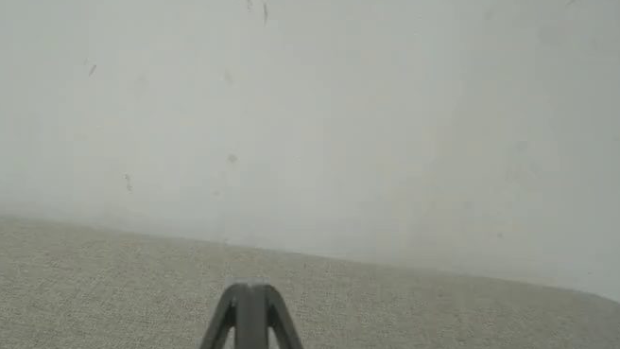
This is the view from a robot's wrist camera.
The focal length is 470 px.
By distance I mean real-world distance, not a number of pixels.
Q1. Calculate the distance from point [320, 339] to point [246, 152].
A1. A string stretched from point [320, 339] to point [246, 152] would measure 10.1in.

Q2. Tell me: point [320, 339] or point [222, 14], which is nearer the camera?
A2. Checking point [320, 339] against point [222, 14], the one with less depth is point [320, 339].

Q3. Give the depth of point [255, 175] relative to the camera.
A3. By my estimate, point [255, 175] is 20.9in from the camera.

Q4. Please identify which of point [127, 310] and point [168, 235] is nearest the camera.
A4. Between point [168, 235] and point [127, 310], the nearer to the camera turns out to be point [127, 310].

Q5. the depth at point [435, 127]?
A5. The depth at point [435, 127] is 19.8in.

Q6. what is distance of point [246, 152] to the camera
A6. Looking through the camera, point [246, 152] is about 20.5in away.

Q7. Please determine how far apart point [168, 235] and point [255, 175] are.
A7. The distance separating point [168, 235] and point [255, 175] is roughly 5.7in.

